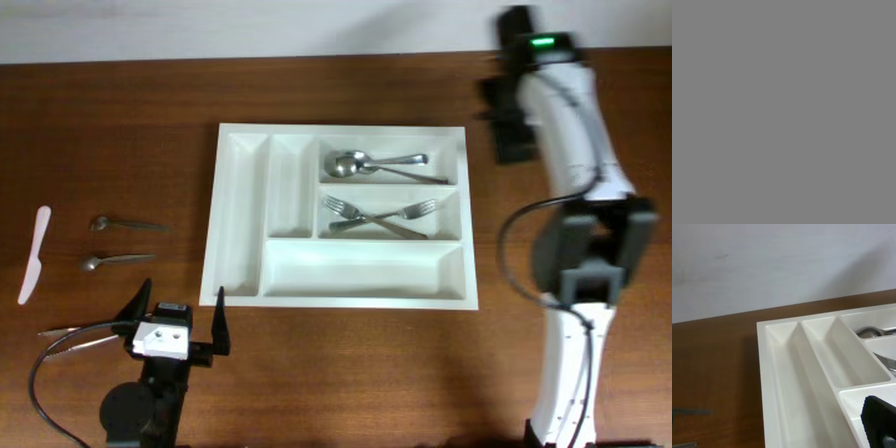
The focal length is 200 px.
Distance from the claw tips to the container at <783, 367> is estimated at 0.282 meters.
